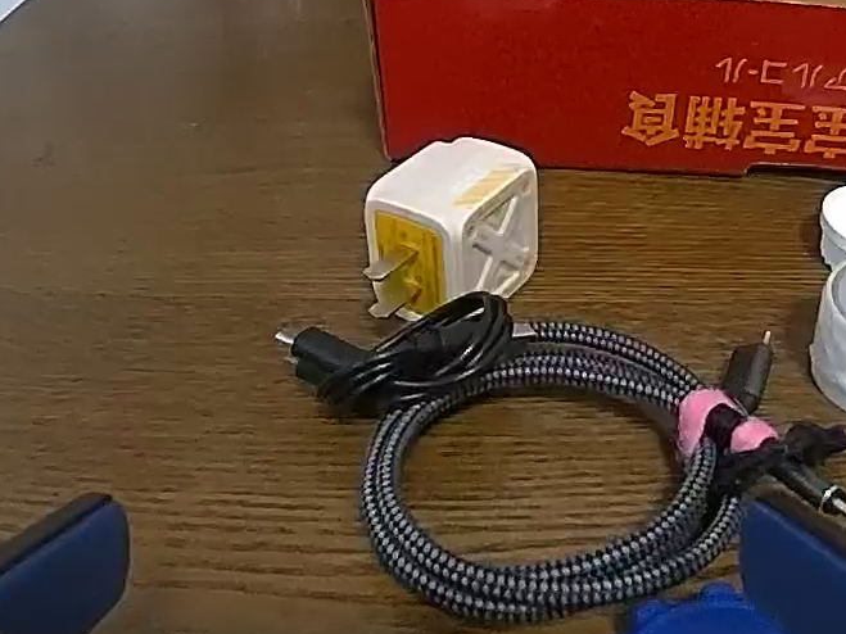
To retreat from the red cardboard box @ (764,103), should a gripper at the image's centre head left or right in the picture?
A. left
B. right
A
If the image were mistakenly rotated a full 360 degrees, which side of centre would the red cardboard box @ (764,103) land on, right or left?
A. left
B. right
B
